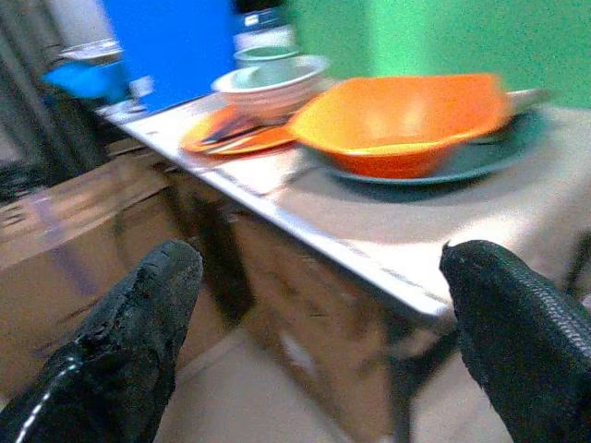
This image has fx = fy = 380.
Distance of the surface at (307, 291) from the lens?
552 mm

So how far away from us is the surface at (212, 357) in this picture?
959 mm

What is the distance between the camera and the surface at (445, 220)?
279 mm

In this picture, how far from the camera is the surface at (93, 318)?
66 mm

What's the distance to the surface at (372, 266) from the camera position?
251 mm

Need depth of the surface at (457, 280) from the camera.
90 mm

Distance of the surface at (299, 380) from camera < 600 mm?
no

